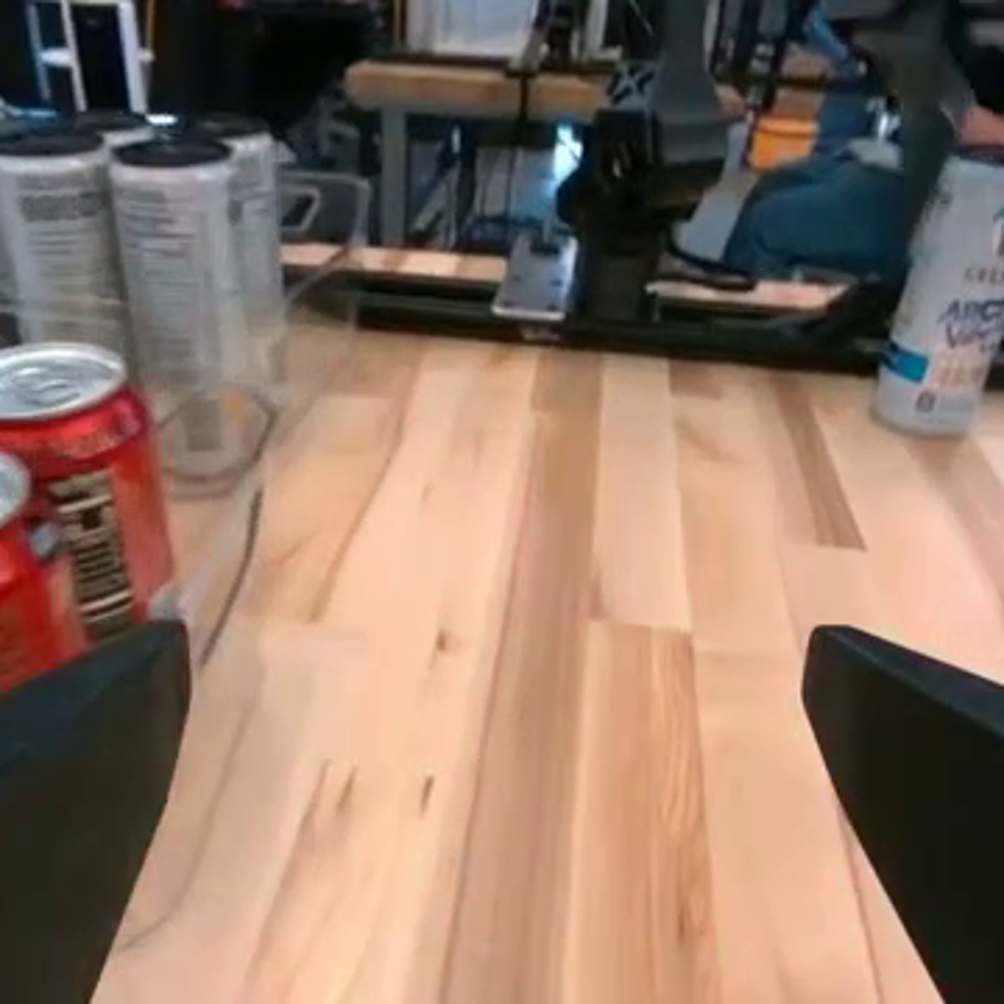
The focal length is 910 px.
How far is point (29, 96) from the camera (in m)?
4.014
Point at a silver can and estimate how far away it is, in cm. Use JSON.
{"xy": [168, 171], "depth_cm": 39.0}
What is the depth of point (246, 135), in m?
0.446
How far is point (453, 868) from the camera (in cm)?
28.3
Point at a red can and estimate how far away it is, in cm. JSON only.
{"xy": [43, 402], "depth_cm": 26.6}
